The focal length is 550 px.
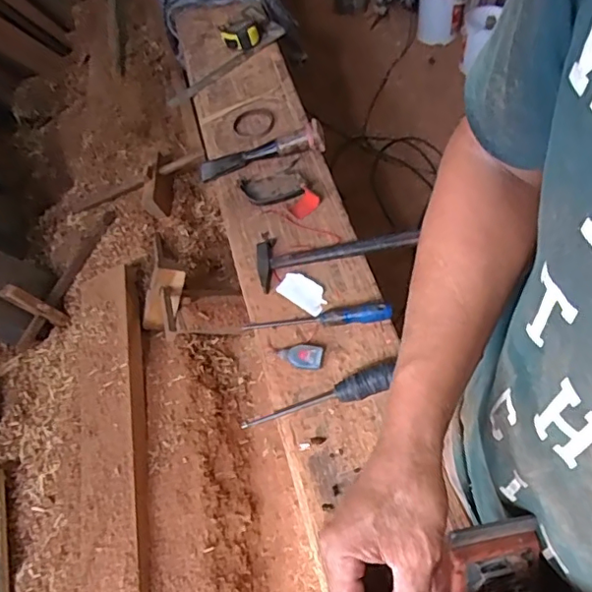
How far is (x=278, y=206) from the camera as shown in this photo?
95.0 centimetres

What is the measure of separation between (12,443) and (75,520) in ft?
0.696

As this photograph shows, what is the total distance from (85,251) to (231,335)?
14.95 inches

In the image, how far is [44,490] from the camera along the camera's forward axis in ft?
3.042

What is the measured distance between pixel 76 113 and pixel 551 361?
4.912 feet

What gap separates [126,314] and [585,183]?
877 millimetres

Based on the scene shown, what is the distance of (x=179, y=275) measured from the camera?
1005 millimetres

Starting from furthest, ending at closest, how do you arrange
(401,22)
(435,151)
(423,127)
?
(401,22) → (423,127) → (435,151)

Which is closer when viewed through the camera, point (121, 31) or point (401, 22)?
point (121, 31)

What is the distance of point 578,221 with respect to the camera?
26.3cm

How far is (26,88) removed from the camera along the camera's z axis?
5.021 ft

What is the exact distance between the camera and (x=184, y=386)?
0.966m

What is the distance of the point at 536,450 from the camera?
356 mm

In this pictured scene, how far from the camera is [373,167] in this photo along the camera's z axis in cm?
193.8

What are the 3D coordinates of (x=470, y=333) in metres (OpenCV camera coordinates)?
(0.126, 0.028, 0.391)

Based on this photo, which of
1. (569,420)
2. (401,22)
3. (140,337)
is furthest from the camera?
(401,22)

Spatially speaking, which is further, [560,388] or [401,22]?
[401,22]

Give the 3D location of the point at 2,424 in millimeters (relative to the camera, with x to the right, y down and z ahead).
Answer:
(-529, 234, 1010)

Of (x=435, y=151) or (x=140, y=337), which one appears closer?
(x=140, y=337)

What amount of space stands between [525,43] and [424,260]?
0.519ft

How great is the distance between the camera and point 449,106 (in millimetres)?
2225

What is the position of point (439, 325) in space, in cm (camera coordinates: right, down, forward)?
(10.3, 2.2, 38.9)

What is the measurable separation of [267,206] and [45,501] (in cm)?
61.7
